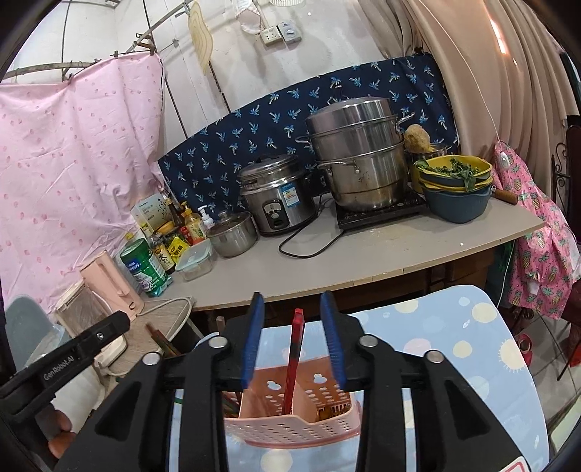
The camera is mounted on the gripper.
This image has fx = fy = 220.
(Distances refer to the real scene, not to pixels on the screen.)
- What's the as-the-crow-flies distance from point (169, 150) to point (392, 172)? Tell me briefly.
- 1.158 metres
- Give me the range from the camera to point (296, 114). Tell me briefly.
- 0.834 metres from the camera.
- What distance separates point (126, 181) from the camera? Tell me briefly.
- 0.814 metres.
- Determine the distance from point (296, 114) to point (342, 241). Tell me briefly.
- Around 0.582 metres, point to point.
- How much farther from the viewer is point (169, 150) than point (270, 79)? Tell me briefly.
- The gap is 0.216 metres.
